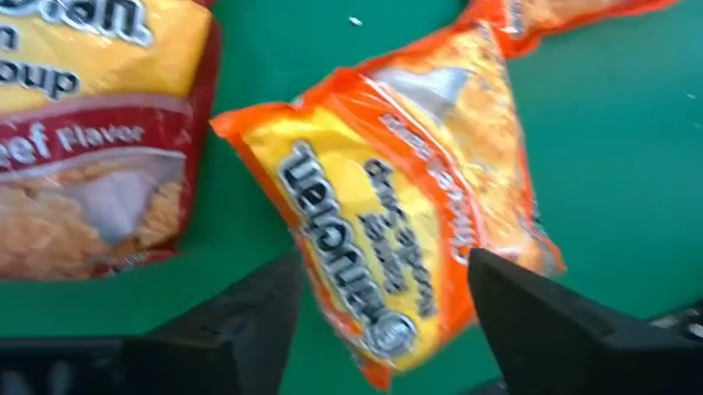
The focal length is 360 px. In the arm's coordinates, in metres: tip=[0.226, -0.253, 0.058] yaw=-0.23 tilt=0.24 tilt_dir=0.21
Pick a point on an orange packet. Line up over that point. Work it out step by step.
Orange packet: at (401, 219)
Where the gripper would land: (369, 238)
Gap right in the image ≈ 0.013 m
Gap up in the image ≈ 0.006 m
Image right, in the arm's axes = (cos(yaw), sin(yaw)) = (cos(-0.23), sin(-0.23)) = (0.974, -0.228)
Image up, in the arm's axes = (-sin(yaw), cos(yaw)) = (0.228, 0.974)
Move = gap right × image right + gap up × image up = 0.013 × (0.974, -0.228) + 0.006 × (0.228, 0.974) = (0.014, 0.003) m
New position = tip + move = (0.226, -0.253) + (0.014, 0.003) = (0.240, -0.250) m
Length of the move = √(0.014² + 0.003²) = 0.014 m
Lined up before moving (within 0.02 m)? 0.014 < 0.02, so yes
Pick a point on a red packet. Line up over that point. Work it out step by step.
Red packet: at (93, 143)
Where the gripper would land: (369, 238)
Gap right in the image ≈ -0.090 m
Gap up in the image ≈ 0.035 m
Image right, in the arm's axes = (cos(yaw), sin(yaw)) = (cos(-0.23), sin(-0.23)) = (0.974, -0.228)
Image up, in the arm's axes = (-sin(yaw), cos(yaw)) = (0.228, 0.974)
Move = gap right × image right + gap up × image up = -0.090 × (0.974, -0.228) + 0.035 × (0.228, 0.974) = (-0.080, 0.055) m
New position = tip + move = (0.226, -0.253) + (-0.080, 0.055) = (0.146, -0.198) m
Length of the move = √((-0.080)² + 0.055²) = 0.097 m
Lined up before moving (within 0.02 m)? 0.097 ≥ 0.02, so no
